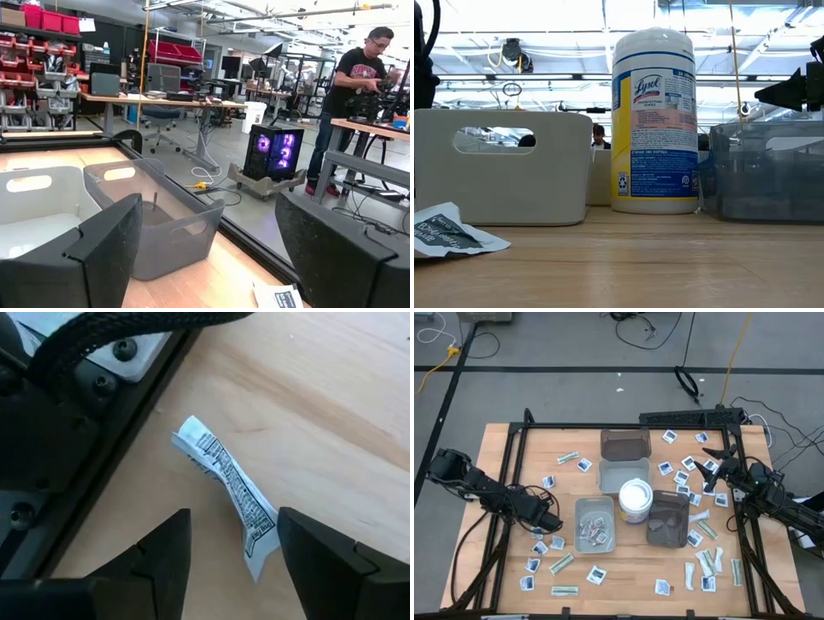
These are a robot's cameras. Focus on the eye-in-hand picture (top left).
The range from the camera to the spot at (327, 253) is 7.8 centimeters.
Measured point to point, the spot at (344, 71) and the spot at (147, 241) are 250.3 centimeters apart.
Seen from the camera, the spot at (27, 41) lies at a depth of 159.1 centimeters.
